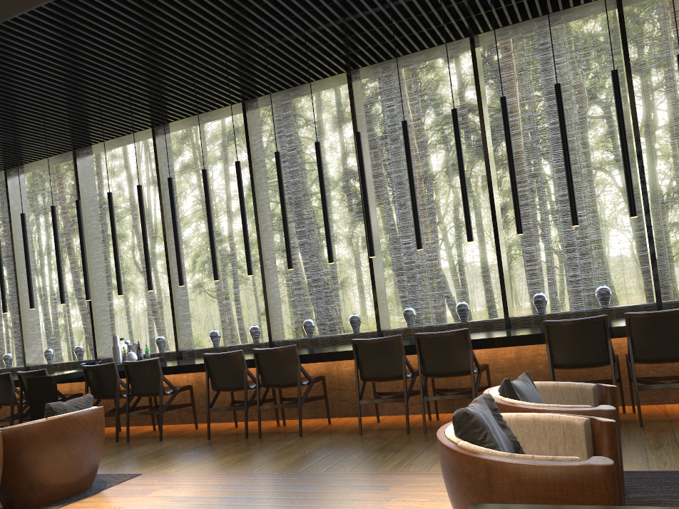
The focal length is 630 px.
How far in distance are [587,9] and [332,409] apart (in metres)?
4.92

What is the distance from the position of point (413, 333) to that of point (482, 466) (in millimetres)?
5456

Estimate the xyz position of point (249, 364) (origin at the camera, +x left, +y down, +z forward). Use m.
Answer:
(0.92, 1.13, 6.41)

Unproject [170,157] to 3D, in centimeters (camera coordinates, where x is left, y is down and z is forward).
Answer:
(235, -134, 889)

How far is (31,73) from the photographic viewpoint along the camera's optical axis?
6.77 m

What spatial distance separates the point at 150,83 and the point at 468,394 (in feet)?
16.6

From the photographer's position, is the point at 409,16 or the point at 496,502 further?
the point at 409,16

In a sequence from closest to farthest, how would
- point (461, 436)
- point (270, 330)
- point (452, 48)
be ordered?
1. point (461, 436)
2. point (452, 48)
3. point (270, 330)

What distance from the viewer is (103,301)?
955 centimetres

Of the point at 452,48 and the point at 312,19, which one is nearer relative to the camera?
the point at 312,19

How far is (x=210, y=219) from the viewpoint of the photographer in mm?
7093

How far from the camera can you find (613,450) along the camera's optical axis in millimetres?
2363

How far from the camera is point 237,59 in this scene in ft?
23.2

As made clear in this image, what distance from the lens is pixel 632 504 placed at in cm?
294

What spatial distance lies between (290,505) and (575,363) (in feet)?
8.17

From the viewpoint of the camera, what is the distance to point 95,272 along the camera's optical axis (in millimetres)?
9506

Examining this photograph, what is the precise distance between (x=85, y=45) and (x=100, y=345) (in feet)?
15.4

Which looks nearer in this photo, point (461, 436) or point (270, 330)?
point (461, 436)

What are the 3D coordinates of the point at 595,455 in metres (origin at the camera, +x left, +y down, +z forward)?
(-1.01, 0.79, 2.44)

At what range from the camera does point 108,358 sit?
925 cm

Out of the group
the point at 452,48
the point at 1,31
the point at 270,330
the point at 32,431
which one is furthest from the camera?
the point at 270,330

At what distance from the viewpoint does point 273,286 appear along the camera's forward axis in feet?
26.8

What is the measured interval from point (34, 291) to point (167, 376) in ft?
13.0
